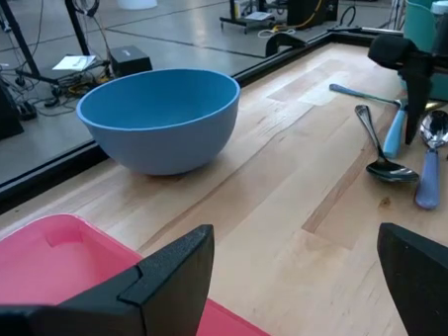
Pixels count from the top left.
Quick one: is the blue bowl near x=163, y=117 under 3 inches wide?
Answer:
No.
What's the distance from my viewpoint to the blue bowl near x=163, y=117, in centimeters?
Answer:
37.3
